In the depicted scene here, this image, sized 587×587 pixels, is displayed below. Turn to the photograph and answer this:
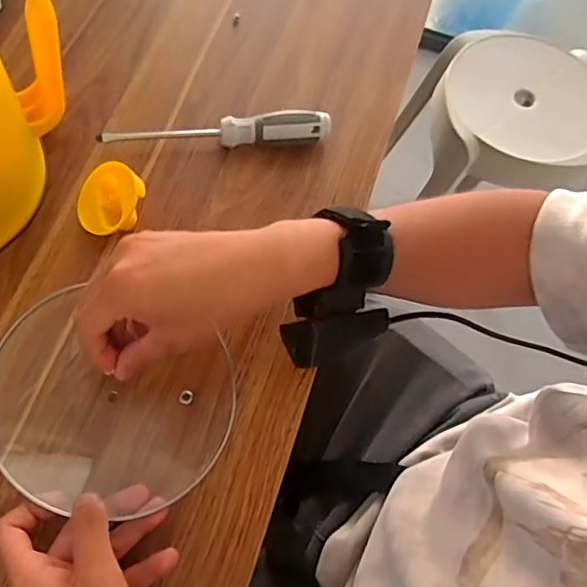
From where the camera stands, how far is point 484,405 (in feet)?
1.77

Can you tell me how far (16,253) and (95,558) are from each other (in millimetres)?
234

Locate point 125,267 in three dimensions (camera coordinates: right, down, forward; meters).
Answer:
(-0.092, -0.013, 0.282)

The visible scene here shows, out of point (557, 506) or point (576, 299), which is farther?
point (576, 299)

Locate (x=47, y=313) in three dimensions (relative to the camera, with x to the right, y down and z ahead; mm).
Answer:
(-171, 15, 352)

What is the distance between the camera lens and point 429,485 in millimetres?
416

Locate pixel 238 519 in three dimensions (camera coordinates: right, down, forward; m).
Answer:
(-0.038, 0.149, 0.346)

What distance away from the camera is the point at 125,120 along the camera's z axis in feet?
1.52

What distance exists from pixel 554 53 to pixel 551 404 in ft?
2.66

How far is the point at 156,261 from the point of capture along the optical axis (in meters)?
0.29

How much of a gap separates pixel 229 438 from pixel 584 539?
202 mm

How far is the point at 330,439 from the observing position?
53.6 cm

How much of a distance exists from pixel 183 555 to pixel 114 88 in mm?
388

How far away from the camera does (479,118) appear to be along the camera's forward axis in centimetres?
90.5

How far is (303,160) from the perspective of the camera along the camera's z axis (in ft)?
1.51

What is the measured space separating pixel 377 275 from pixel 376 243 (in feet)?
0.08

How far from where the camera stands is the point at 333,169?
46.7cm

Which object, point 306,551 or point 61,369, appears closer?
point 61,369

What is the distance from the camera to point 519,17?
1.48 m

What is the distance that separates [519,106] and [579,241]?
670 mm

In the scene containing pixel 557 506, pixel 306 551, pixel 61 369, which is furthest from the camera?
pixel 306 551

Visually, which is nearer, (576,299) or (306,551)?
(576,299)

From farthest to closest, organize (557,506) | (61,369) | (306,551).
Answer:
(306,551) → (61,369) → (557,506)
